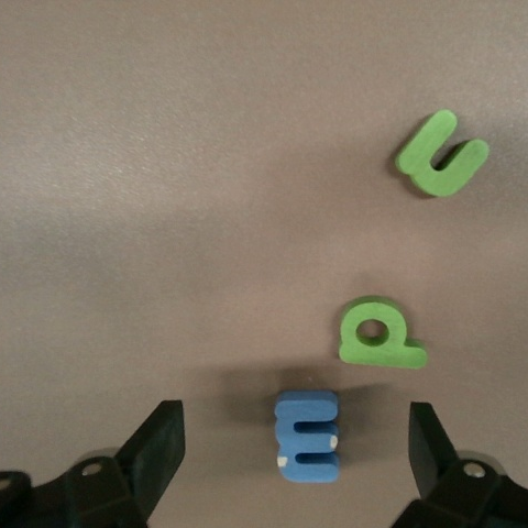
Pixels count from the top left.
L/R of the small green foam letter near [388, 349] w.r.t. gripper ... right
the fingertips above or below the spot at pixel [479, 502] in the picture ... above
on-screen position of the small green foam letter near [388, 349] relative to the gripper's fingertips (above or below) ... above
